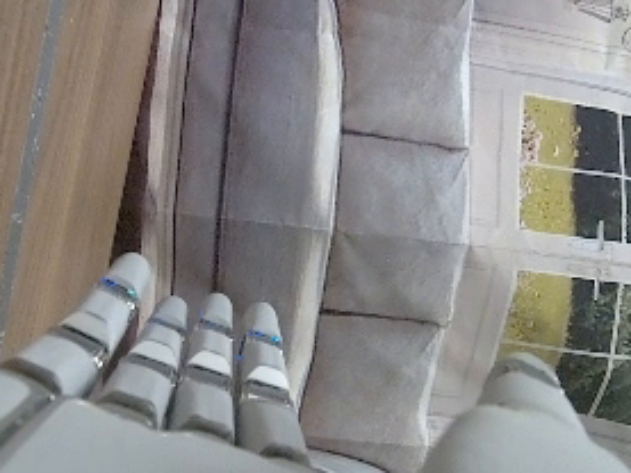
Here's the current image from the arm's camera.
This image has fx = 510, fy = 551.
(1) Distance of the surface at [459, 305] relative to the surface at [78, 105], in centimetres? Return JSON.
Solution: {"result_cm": 41.8}
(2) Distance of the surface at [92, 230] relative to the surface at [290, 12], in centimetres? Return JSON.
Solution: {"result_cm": 31.2}
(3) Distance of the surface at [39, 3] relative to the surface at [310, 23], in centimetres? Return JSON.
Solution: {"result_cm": 35.6}
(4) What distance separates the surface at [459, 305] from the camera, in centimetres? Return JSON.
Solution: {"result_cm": 57.1}
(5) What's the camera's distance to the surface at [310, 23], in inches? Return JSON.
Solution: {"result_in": 23.2}
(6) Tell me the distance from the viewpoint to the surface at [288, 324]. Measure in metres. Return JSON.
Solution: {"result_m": 0.556}
